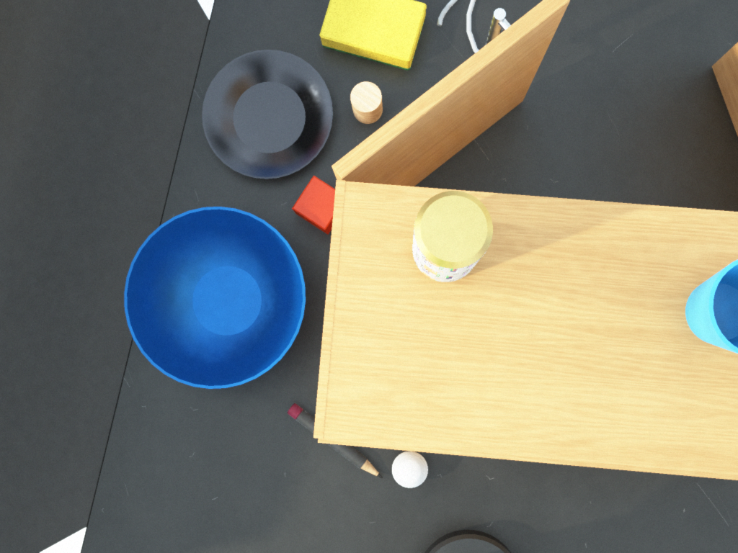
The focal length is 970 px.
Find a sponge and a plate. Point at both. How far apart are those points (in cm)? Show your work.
Sponge: at (375, 29), depth: about 109.2 cm
Plate: at (267, 114), depth: about 112.4 cm
Difference in the image plane: about 15.3 cm
Depth difference = 112.4 - 109.2 = 3.2 cm
Distance = sqrt(difference in the image plane^2 + depth difference^2) = sqrt(15.3^2 + 3.2^2) = 15.6 cm
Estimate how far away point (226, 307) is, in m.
1.108
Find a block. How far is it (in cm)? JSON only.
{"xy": [316, 204], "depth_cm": 107.2}
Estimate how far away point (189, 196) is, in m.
1.124
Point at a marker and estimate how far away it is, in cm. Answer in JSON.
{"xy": [341, 449], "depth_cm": 108.0}
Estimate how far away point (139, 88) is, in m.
1.576
